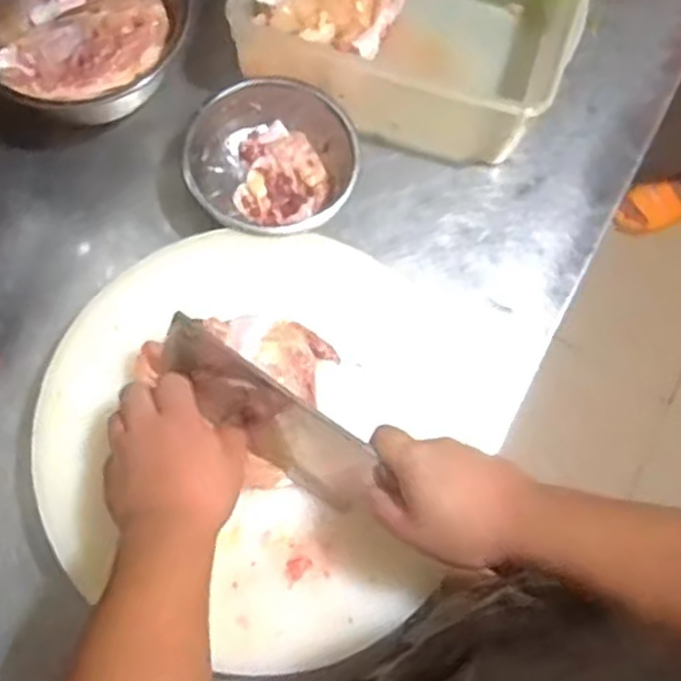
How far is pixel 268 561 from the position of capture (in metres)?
0.65

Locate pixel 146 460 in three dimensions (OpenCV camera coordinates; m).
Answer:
(-0.138, 0.083, 0.556)

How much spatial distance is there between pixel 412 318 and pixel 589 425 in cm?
120.3

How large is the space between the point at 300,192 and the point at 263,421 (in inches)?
10.47

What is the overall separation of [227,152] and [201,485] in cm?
38.8

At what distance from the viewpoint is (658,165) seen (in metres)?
1.68

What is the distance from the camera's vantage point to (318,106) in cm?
80.7

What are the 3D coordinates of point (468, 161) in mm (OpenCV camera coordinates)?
(130, -189, 857)

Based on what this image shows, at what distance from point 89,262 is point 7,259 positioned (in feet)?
0.27

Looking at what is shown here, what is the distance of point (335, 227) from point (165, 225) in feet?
0.56

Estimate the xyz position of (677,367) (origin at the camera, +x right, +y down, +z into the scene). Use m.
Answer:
(0.714, 0.056, 1.802)

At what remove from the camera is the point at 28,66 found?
0.79 m

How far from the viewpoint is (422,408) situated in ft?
2.38

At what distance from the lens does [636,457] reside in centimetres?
184.6

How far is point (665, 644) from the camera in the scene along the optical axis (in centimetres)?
37.4

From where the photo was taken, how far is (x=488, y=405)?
0.76 meters

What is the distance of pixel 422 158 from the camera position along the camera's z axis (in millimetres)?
848
